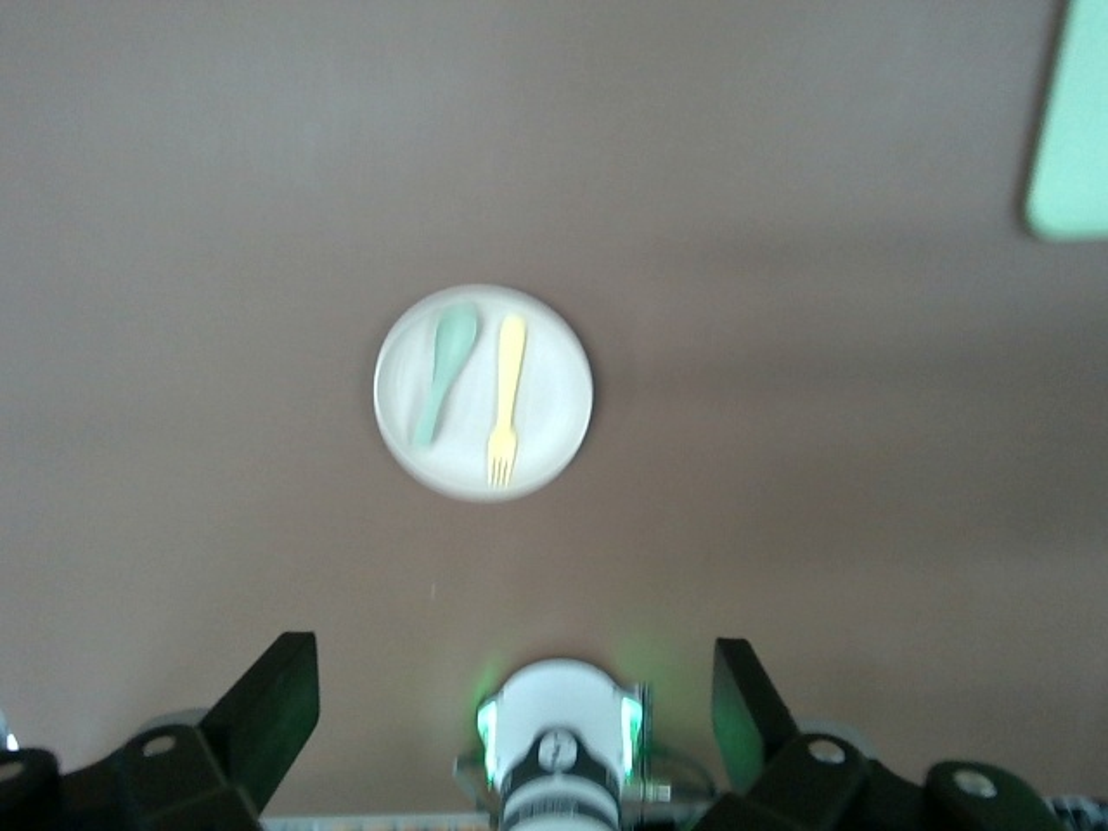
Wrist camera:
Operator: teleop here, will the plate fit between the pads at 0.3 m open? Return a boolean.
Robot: True
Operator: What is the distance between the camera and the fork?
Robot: 0.606 m
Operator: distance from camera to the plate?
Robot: 0.626 m
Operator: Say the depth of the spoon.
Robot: 0.601 m
